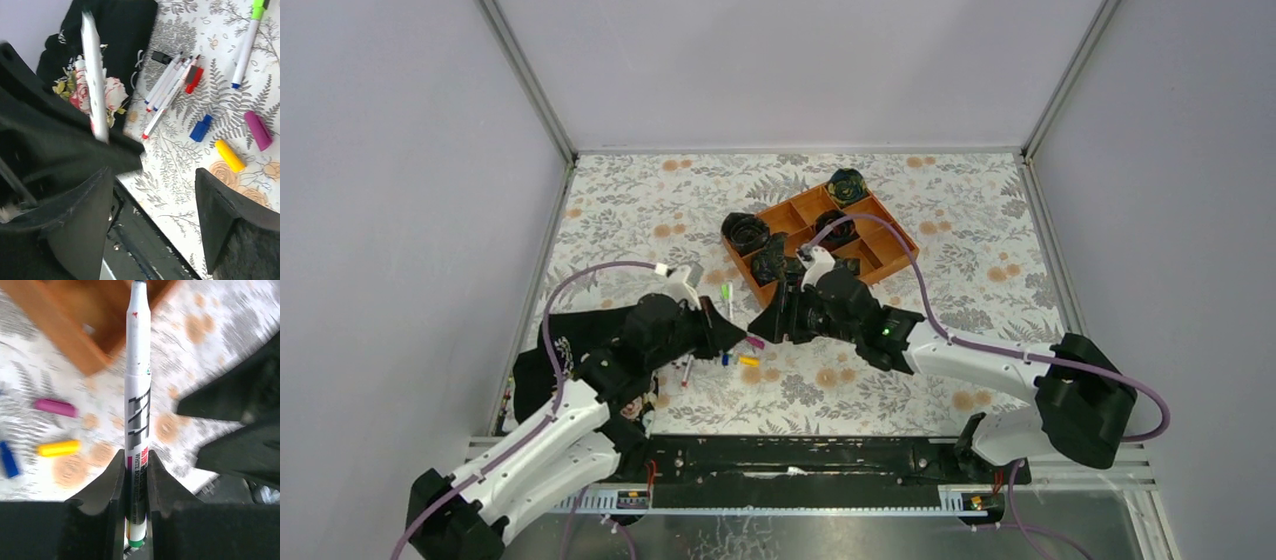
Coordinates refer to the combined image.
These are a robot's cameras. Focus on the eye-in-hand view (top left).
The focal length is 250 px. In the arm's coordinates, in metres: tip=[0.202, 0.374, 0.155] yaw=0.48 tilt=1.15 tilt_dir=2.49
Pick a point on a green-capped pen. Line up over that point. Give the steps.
Green-capped pen: pixel (247, 44)
Spot straight below the gripper: (256, 169)
Gap right in the picture ~ -0.002 m
Gap up in the picture ~ 0.132 m
Picture right, in the arm's axes = (cos(yaw), sin(yaw)) = (cos(0.48), sin(0.48)) = (0.887, 0.462)
Picture up, in the arm's axes = (-sin(yaw), cos(yaw)) = (-0.462, 0.887)
Move = gap right * picture right + gap up * picture up = -0.002 * (0.887, 0.462) + 0.132 * (-0.462, 0.887) = (-0.063, 0.116) m
New position = tip + move = (0.202, 0.374) + (-0.063, 0.116) = (0.139, 0.490) m
Length of the move = sqrt((-0.063)**2 + 0.116**2) = 0.132 m
Already lined up (within 0.02 m)? 0.132 >= 0.02, so no
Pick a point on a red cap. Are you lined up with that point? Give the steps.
Red cap: pixel (195, 81)
Spot straight below the gripper: (256, 169)
Gap right in the picture ~ -0.068 m
Gap up in the picture ~ 0.106 m
Picture right, in the arm's axes = (cos(yaw), sin(yaw)) = (cos(0.48), sin(0.48)) = (0.887, 0.462)
Picture up, in the arm's axes = (-sin(yaw), cos(yaw)) = (-0.462, 0.887)
Move = gap right * picture right + gap up * picture up = -0.068 * (0.887, 0.462) + 0.106 * (-0.462, 0.887) = (-0.109, 0.063) m
New position = tip + move = (0.202, 0.374) + (-0.109, 0.063) = (0.093, 0.437) m
Length of the move = sqrt((-0.109)**2 + 0.063**2) = 0.126 m
Lined up (within 0.02 m)? 0.126 >= 0.02, so no
